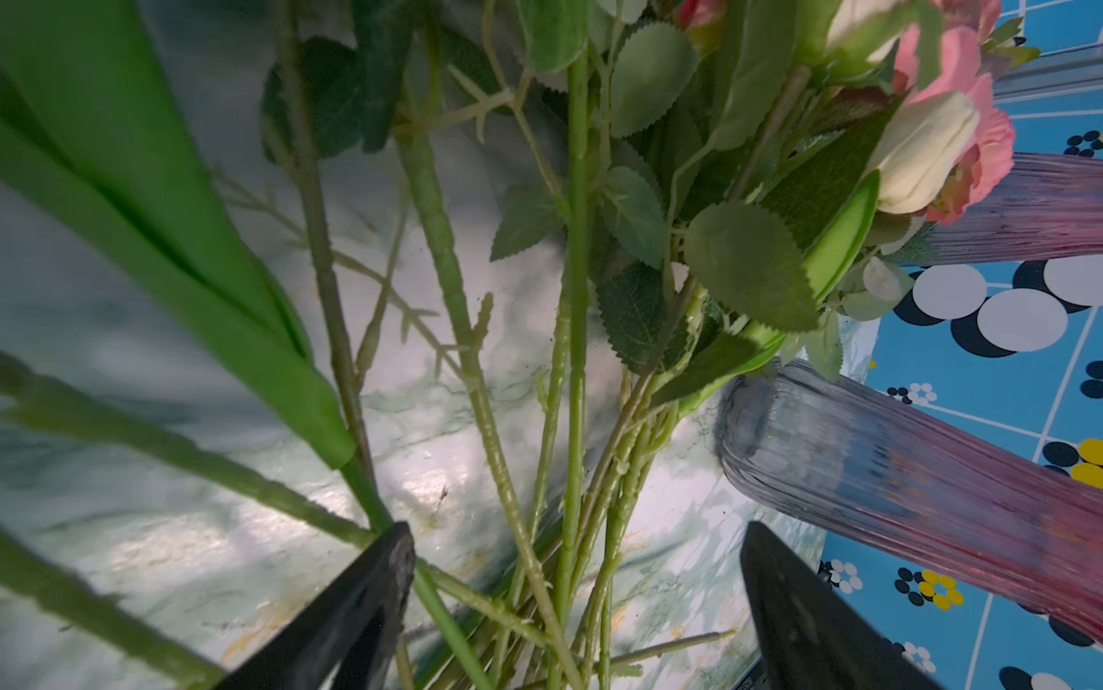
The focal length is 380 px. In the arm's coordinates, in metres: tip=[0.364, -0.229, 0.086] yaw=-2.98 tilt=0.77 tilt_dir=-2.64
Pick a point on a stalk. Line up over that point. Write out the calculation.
Stalk: pixel (116, 621)
Where the gripper would land: (447, 435)
Gap right in the picture ≈ -0.086 m
Gap up in the picture ≈ -0.017 m
Picture right, in the arm's axes = (cos(yaw), sin(yaw)) = (cos(-2.98), sin(-2.98)) = (-0.987, -0.161)
Picture up, in the arm's axes = (-sin(yaw), cos(yaw)) = (0.161, -0.987)
Move = gap right × picture right + gap up × picture up = -0.086 × (-0.987, -0.161) + (-0.017) × (0.161, -0.987) = (0.082, 0.031) m
Target = tip + move = (0.364, -0.229) + (0.082, 0.031) = (0.446, -0.198) m
Length of the move = √(0.082² + 0.031²) = 0.088 m
Lined up to begin with (within 0.02 m)? 0.088 ≥ 0.02, so no
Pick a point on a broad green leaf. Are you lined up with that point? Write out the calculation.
Broad green leaf: pixel (656, 61)
Where the gripper would land: (447, 435)
Gap right in the picture ≈ 0.053 m
Gap up in the picture ≈ 0.116 m
Picture right, in the arm's axes = (cos(yaw), sin(yaw)) = (cos(-2.98), sin(-2.98)) = (-0.987, -0.161)
Picture up, in the arm's axes = (-sin(yaw), cos(yaw)) = (0.161, -0.987)
Move = gap right × picture right + gap up × picture up = 0.053 × (-0.987, -0.161) + 0.116 × (0.161, -0.987) = (-0.034, -0.123) m
Target = tip + move = (0.364, -0.229) + (-0.034, -0.123) = (0.330, -0.352) m
Length of the move = √((-0.034)² + (-0.123)²) = 0.128 m
Lined up (within 0.02 m)? 0.128 ≥ 0.02, so no
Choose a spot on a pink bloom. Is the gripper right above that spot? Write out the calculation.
Pink bloom: pixel (982, 166)
Where the gripper would land: (447, 435)
Gap right in the picture ≈ 0.299 m
Gap up in the picture ≈ 0.102 m
Picture right, in the arm's axes = (cos(yaw), sin(yaw)) = (cos(-2.98), sin(-2.98)) = (-0.987, -0.161)
Picture up, in the arm's axes = (-sin(yaw), cos(yaw)) = (0.161, -0.987)
Move = gap right × picture right + gap up × picture up = 0.299 × (-0.987, -0.161) + 0.102 × (0.161, -0.987) = (-0.279, -0.149) m
Target = tip + move = (0.364, -0.229) + (-0.279, -0.149) = (0.085, -0.378) m
Length of the move = √((-0.279)² + (-0.149)²) = 0.316 m
Lined up (within 0.02 m)? 0.316 ≥ 0.02, so no
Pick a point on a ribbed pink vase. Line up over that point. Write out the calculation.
Ribbed pink vase: pixel (1024, 214)
Where the gripper would land: (447, 435)
Gap right in the picture ≈ 0.422 m
Gap up in the picture ≈ 0.077 m
Picture right, in the arm's axes = (cos(yaw), sin(yaw)) = (cos(-2.98), sin(-2.98)) = (-0.987, -0.161)
Picture up, in the arm's axes = (-sin(yaw), cos(yaw)) = (0.161, -0.987)
Move = gap right × picture right + gap up × picture up = 0.422 × (-0.987, -0.161) + 0.077 × (0.161, -0.987) = (-0.404, -0.144) m
Target = tip + move = (0.364, -0.229) + (-0.404, -0.144) = (-0.040, -0.373) m
Length of the move = √((-0.404)² + (-0.144)²) = 0.429 m
Lined up to begin with (within 0.02 m)? 0.429 ≥ 0.02, so no
